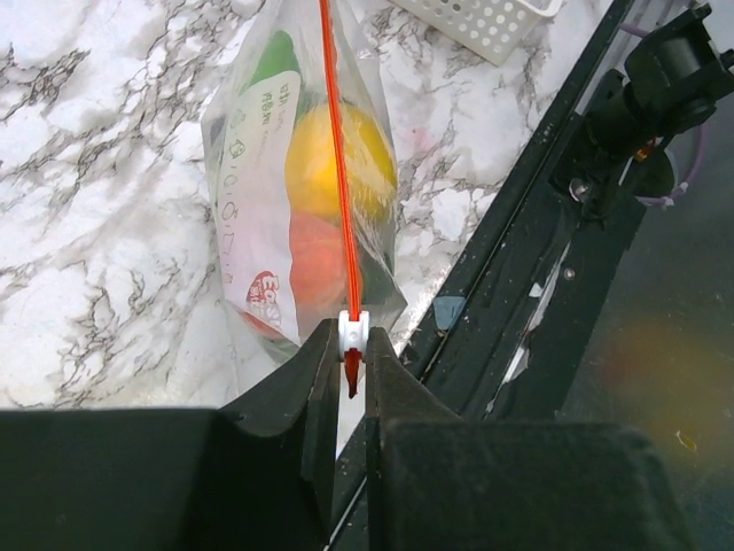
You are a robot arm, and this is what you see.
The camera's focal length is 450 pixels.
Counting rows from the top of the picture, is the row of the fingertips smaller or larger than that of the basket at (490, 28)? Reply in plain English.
The row number is larger for the fingertips.
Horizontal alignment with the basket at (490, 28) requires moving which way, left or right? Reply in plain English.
In the photo, the basket is found to the right of the gripper.
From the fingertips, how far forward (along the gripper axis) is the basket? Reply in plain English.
Moving straight along its axis, the tool tip reaches the level of the basket after 16.5 in.
